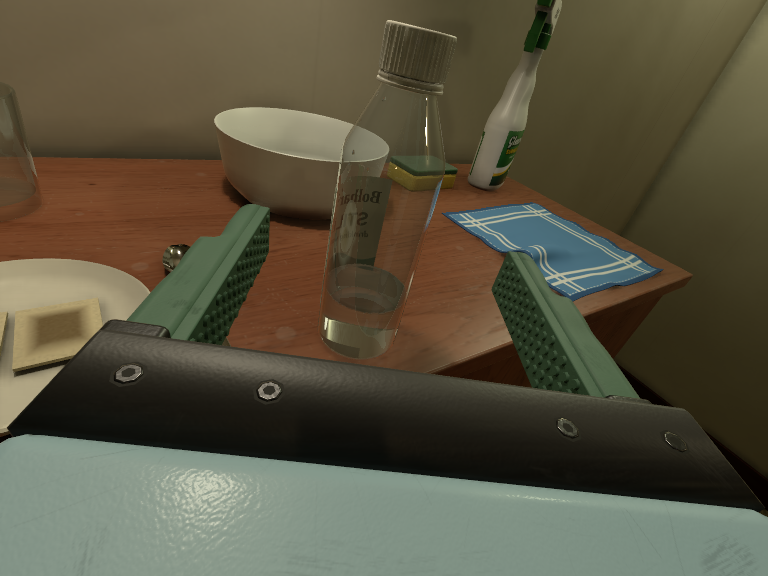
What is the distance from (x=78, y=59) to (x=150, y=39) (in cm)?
7.4

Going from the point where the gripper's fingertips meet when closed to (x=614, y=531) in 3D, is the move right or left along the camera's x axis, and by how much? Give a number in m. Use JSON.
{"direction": "right", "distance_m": 0.029}

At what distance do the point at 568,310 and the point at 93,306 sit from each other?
0.273 metres

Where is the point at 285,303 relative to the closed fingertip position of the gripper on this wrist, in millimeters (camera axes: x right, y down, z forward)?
(-79, 27, 140)

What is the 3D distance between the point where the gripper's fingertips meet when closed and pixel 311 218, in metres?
0.279

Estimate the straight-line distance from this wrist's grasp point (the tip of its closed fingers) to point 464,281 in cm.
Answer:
23.6

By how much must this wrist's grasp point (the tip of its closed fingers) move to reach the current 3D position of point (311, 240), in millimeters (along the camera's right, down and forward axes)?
(-75, -33, 227)

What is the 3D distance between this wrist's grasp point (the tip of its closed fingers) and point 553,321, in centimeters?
6.7

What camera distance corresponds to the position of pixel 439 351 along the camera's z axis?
283mm

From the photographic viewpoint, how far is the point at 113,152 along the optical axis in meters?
0.452

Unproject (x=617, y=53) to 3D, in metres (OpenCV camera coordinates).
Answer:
(0.514, -0.516, 0.823)

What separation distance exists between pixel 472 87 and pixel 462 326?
0.541 meters

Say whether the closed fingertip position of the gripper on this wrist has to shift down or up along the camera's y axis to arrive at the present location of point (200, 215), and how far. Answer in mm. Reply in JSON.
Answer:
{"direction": "up", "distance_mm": 58}

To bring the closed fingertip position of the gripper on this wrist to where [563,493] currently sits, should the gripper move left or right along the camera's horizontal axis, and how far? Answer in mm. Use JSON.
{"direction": "right", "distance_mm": 24}

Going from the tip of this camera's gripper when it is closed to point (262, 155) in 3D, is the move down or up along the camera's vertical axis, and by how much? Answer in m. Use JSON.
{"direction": "up", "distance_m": 0.109}

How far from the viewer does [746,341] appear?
1.167 meters

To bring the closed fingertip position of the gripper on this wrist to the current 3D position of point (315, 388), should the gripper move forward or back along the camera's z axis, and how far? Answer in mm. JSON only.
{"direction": "back", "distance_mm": 91}

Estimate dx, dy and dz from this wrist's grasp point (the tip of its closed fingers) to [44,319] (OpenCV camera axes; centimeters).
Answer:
(-20.3, 3.4, 6.9)

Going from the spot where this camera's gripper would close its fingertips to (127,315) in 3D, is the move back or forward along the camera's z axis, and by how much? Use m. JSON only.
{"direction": "forward", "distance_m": 0.092}

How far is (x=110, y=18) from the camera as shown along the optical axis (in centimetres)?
38.6
